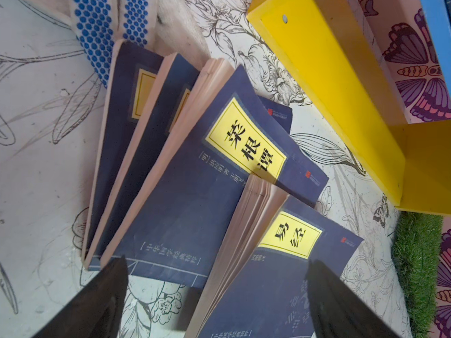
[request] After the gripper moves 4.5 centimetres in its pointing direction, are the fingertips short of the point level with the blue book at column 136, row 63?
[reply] Yes
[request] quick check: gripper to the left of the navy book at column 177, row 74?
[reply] No
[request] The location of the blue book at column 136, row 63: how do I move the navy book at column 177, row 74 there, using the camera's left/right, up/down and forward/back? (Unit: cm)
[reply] Left 2.6 centimetres, up 0.6 centimetres, back 0.1 centimetres
